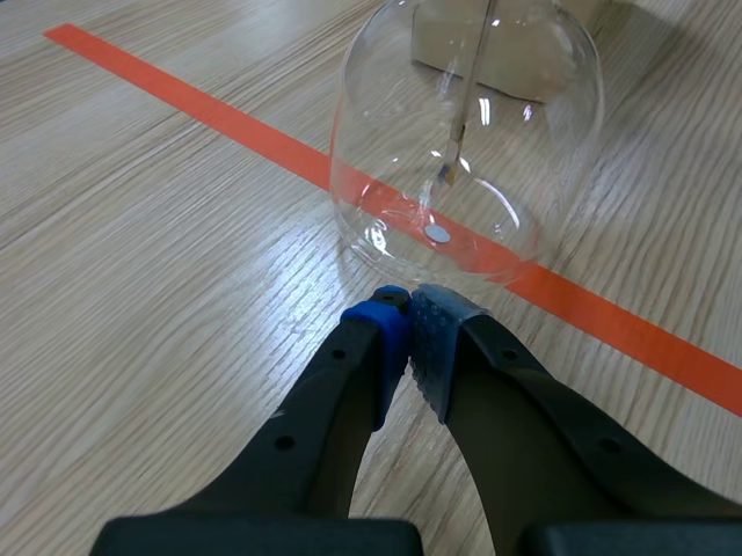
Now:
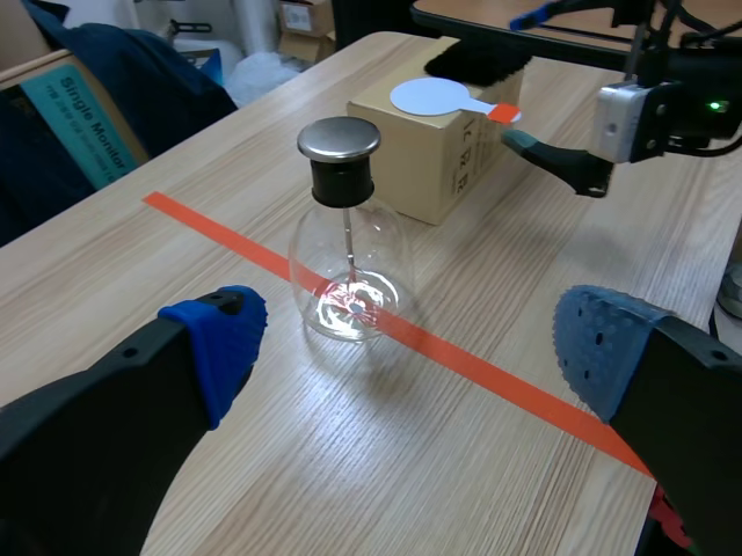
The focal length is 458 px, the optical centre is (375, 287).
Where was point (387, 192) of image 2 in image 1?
[473, 46]
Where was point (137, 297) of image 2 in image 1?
[16, 190]
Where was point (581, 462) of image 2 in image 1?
out of view
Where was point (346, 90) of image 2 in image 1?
out of view
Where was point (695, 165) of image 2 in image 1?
out of view
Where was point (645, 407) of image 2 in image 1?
on the gripper
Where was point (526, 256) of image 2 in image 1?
[710, 167]
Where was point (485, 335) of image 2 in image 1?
[680, 296]
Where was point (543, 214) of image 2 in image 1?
[716, 106]
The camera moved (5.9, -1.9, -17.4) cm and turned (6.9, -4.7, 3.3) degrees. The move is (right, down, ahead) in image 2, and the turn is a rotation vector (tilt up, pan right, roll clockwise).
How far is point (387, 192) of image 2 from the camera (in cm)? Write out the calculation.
Same point in image 1: (473, 46)
Lens distortion: small
Without the rotation = (473, 46) rotated by (-6.9, 4.7, -3.3) degrees = (494, 103)
Parallax in x = 494 - 387 = 107 px
Pixels from centre = 494 - 375 = 119 px
Depth = (focal length * move right - pixels from centre * move ahead) / parallax = (458 * 5.9 - 119 * (-17.4)) / 107 = (2702.2 - (-2070.6)) / 107 = 4772.8 / 107 = 44.6 cm
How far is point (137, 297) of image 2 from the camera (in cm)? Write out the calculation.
Same point in image 1: (16, 190)
Lens distortion: small
Without the rotation = (16, 190) rotated by (-6.9, 4.7, -3.3) degrees = (75, 268)
Parallax in x = 75 - 137 = -62 px
Pixels from centre = 75 - 375 = -300 px
Depth = (focal length * move right - pixels from centre * move ahead) / parallax = (458 * 5.9 - (-300) * (-17.4)) / (-62) = (2702.2 - 5220) / (-62) = -2517.8 / (-62) = 40.6 cm
